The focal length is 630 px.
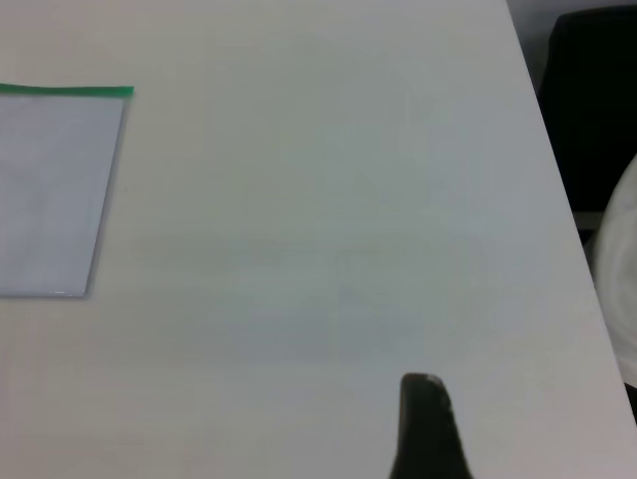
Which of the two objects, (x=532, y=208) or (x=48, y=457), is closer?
(x=48, y=457)

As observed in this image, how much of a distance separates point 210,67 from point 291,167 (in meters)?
0.135

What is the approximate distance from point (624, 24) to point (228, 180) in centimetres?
51.4

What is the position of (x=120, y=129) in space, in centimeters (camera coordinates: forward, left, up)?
(52.3, 16.5, 9.1)

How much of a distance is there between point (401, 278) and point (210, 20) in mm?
322

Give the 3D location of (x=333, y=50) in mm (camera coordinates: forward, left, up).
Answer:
(585, -14, 175)

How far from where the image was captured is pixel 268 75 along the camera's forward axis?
1.847 feet

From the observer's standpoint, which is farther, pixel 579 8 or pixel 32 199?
pixel 579 8

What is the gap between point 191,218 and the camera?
477mm

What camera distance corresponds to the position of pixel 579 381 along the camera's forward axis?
417 millimetres

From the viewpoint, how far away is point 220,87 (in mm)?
553

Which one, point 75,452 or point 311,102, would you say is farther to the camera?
point 311,102

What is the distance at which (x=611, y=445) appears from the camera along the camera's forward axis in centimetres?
39.4

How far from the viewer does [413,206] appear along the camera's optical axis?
0.490 m

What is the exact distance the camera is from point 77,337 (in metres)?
0.422

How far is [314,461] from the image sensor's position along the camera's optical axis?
0.381 meters

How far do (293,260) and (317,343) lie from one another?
0.068m

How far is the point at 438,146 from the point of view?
527 mm

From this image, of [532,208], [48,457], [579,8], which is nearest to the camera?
[48,457]

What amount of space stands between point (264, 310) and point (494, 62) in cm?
32.6

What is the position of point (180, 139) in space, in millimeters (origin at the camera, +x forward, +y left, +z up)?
(519, 114, 82)

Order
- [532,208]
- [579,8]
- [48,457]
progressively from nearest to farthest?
1. [48,457]
2. [532,208]
3. [579,8]

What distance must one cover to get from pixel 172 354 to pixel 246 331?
0.051 metres
